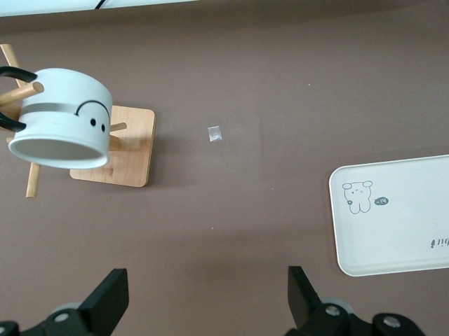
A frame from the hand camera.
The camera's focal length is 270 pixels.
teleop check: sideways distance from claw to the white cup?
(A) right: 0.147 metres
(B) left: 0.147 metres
B
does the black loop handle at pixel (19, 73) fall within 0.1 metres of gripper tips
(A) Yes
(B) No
B
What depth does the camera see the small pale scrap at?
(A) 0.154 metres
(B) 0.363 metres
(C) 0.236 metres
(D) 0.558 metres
D
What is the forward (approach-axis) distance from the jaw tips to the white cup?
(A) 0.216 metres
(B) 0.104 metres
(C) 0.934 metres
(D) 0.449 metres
B
